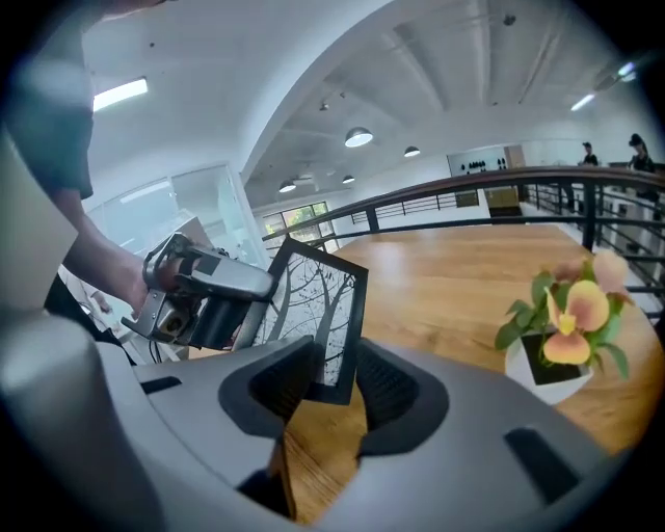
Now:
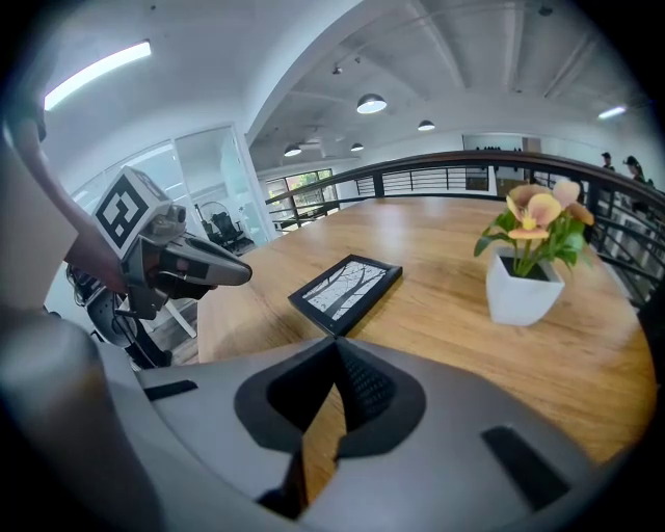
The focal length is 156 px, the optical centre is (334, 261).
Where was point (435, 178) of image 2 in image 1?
[427, 203]
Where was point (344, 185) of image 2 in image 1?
[339, 220]
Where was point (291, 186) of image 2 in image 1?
[288, 220]
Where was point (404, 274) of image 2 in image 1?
hidden
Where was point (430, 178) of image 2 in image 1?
[422, 204]
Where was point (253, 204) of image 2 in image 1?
[249, 240]
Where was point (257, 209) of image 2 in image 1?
[254, 246]
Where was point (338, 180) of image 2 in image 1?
[333, 216]
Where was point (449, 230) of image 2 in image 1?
[454, 275]
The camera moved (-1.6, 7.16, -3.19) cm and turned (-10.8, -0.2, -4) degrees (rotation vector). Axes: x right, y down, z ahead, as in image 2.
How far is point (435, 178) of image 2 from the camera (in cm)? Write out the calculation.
In image 1: (427, 203)
Lens distortion: too large to triangulate
Depth ≈ 430.7 cm
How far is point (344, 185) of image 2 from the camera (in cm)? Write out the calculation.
In image 1: (339, 220)
Lens distortion: small
Without the rotation = (339, 220) rotated by (10.8, 0.2, 4) degrees = (344, 187)
Shift in y = 187 - 185 = 2 px, too small to triangulate
Depth ≈ 593.7 cm
